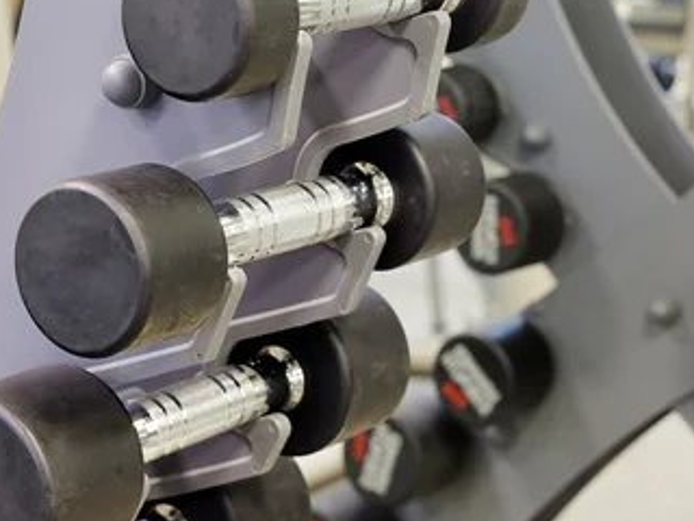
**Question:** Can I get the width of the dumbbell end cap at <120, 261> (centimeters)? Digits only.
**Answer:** 9.8

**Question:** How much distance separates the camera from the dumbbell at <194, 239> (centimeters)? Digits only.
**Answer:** 107.5

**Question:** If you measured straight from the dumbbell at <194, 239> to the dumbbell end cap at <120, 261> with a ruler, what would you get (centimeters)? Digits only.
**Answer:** 3.6

